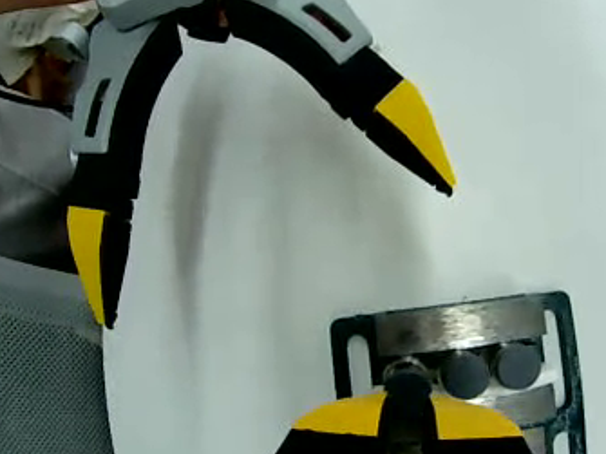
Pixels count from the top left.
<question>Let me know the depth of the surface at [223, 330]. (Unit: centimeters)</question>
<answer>23.7 cm</answer>
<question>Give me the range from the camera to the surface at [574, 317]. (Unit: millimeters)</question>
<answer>177 mm</answer>
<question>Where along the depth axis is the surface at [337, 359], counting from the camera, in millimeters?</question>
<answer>208 mm</answer>
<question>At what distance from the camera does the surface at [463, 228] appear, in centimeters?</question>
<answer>21.2 cm</answer>
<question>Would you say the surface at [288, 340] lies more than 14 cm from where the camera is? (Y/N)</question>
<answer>Y</answer>
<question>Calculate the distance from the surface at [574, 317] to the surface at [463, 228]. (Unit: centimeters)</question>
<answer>8.7 cm</answer>
